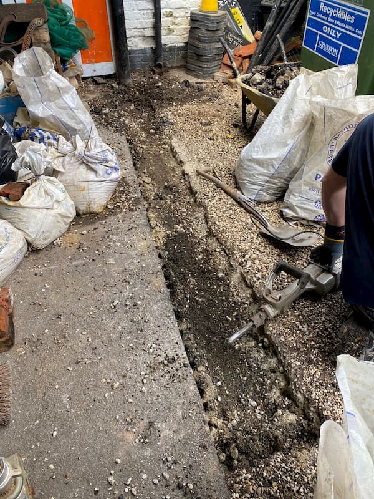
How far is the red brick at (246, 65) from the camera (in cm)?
555.5
